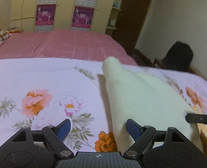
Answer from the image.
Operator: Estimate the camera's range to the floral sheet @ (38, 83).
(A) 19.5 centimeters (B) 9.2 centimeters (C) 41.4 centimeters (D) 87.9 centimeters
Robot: (A)
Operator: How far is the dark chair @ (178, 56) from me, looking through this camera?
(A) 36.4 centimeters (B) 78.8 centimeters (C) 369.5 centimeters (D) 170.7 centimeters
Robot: (D)
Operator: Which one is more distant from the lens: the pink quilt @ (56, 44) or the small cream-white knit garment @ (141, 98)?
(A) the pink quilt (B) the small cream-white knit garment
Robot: (A)
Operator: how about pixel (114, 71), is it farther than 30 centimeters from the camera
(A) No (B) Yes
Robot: (A)
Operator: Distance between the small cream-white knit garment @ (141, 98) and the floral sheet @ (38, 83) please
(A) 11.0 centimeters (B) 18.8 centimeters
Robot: (B)
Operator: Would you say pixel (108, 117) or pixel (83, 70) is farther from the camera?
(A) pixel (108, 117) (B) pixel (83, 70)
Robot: (B)
